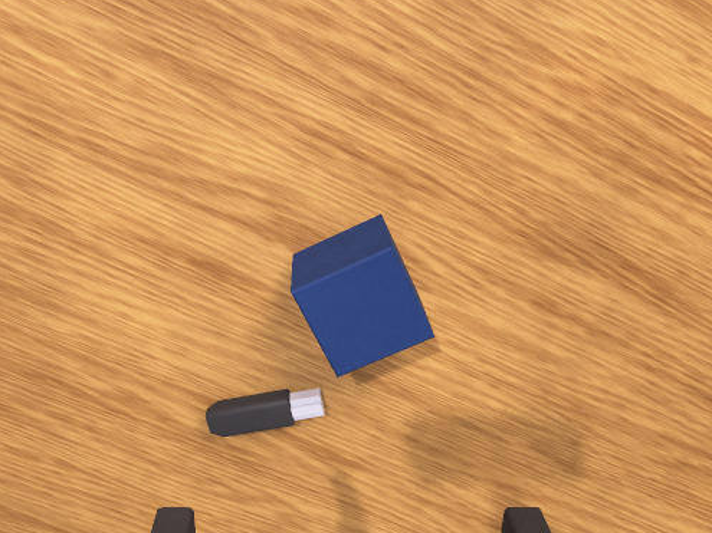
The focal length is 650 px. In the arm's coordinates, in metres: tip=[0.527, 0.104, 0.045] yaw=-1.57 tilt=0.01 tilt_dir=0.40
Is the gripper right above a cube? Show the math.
Cube: at (358, 296)
Spot straight below the gripper: (330, 296)
Gap right in the picture ≈ 0.011 m
Gap up in the picture ≈ 0.000 m
Picture right, in the arm's axes = (cos(yaw), sin(yaw)) = (cos(-1.57), sin(-1.57)) = (0.001, -1.000)
Picture up, in the arm's axes = (-sin(yaw), cos(yaw)) = (1.000, 0.001)
Move = gap right × picture right + gap up × picture up = 0.011 × (0.001, -1.000) + 0.000 × (1.000, 0.001) = (0.000, -0.011) m
Target = tip + move = (0.527, 0.104) + (0.000, -0.011) = (0.527, 0.093) m
Distance to move = √(0.000² + (-0.011)²) = 0.011 m
Lined up (within 0.02 m)? 0.011 < 0.02, so yes
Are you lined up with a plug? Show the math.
Plug: at (262, 411)
Spot straight below the gripper: (330, 296)
Gap right in the picture ≈ -0.030 m
Gap up in the picture ≈ -0.074 m
Picture right, in the arm's axes = (cos(yaw), sin(yaw)) = (cos(-1.57), sin(-1.57)) = (0.001, -1.000)
Picture up, in the arm's axes = (-sin(yaw), cos(yaw)) = (1.000, 0.001)
Move = gap right × picture right + gap up × picture up = -0.030 × (0.001, -1.000) + (-0.074) × (1.000, 0.001) = (-0.074, 0.030) m
Target = tip + move = (0.527, 0.104) + (-0.074, 0.030) = (0.453, 0.134) m
Distance to move = √((-0.074)² + 0.030²) = 0.080 m
Lined up (within 0.02 m)? 0.080 ≥ 0.02, so no
